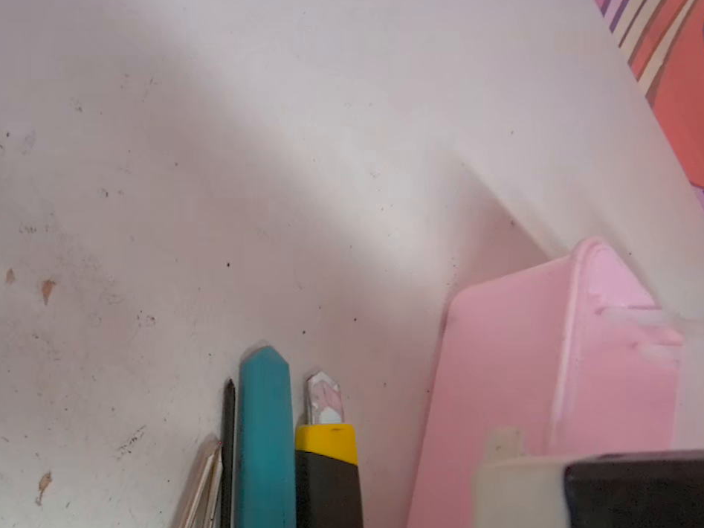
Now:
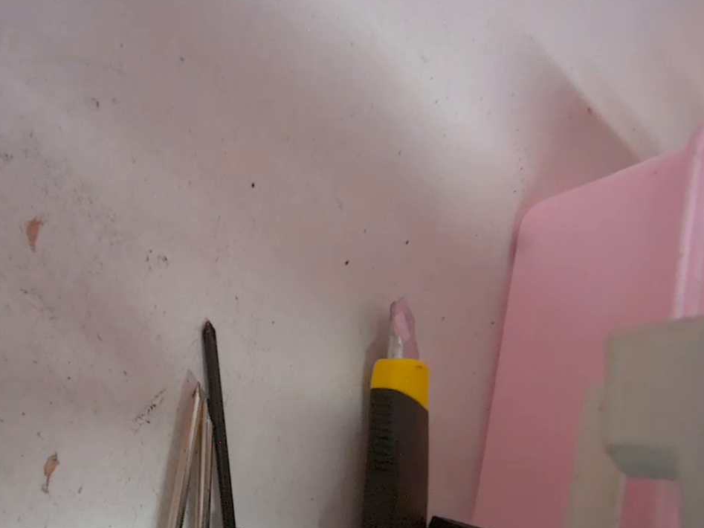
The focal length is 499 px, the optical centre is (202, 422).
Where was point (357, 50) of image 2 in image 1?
[318, 164]
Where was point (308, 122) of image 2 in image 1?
[275, 218]
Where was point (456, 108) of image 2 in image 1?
[398, 215]
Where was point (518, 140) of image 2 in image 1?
[451, 242]
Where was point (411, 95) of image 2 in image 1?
[361, 202]
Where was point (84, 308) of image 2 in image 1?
[83, 353]
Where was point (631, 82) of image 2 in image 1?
[547, 203]
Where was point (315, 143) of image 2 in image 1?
[281, 235]
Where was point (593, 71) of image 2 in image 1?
[515, 192]
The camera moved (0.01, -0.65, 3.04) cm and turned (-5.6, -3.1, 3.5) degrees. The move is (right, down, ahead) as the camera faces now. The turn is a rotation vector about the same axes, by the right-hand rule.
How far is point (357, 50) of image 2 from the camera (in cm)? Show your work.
In image 1: (318, 164)
Lens distortion: small, but non-square pixels can throw off triangulation
Depth ~ 19.4 cm
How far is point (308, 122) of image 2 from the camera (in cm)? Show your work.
In image 1: (275, 218)
Lens distortion: small, but non-square pixels can throw off triangulation
Depth ~ 18.4 cm
